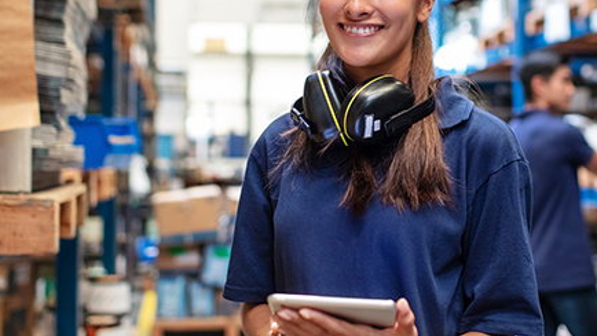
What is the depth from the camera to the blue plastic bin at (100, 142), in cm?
319.7
